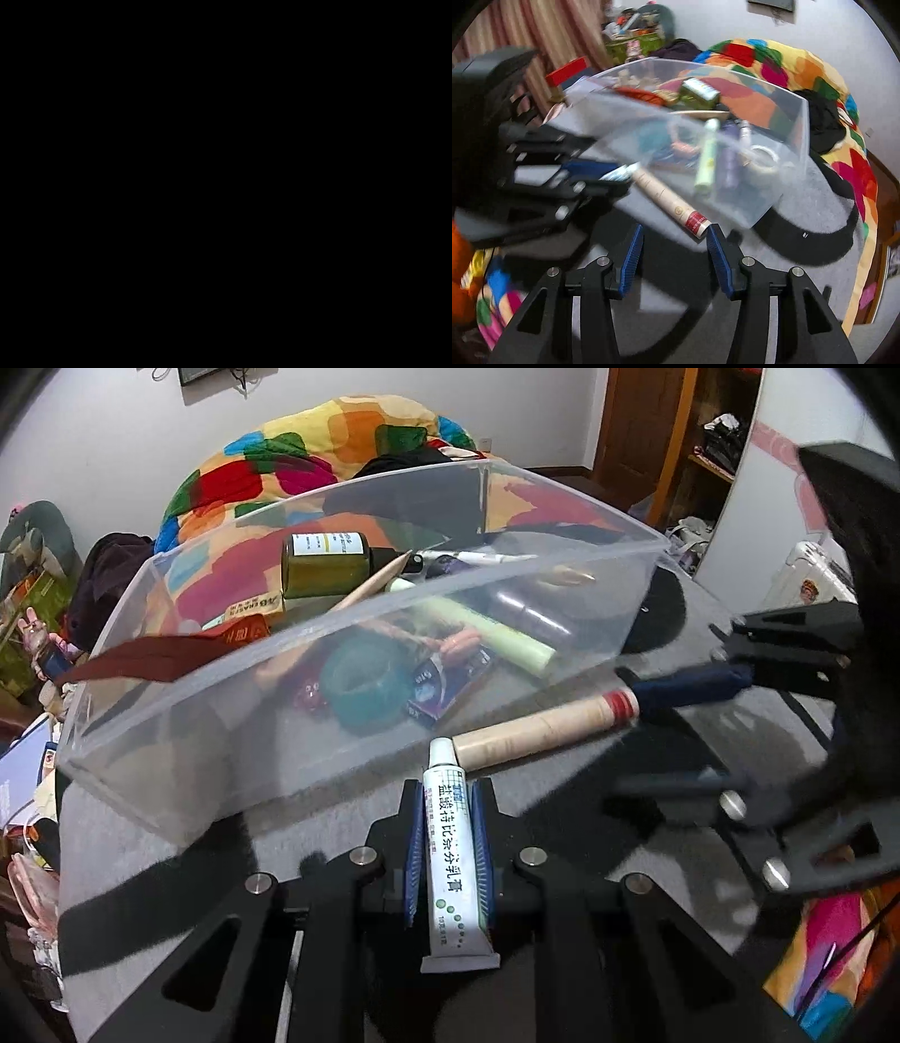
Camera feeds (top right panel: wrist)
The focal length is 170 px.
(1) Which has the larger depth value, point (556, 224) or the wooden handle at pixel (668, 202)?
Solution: The more distant is the wooden handle at pixel (668, 202).
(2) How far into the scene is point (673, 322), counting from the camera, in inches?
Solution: Maybe 3.5in.
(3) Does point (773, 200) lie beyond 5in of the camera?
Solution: Nope.
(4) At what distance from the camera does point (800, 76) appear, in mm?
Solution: Point (800, 76) sits about 466mm away.
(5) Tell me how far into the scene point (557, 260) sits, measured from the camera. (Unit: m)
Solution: Roughly 0.114m.
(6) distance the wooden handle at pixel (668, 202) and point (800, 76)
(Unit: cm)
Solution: 79.8cm
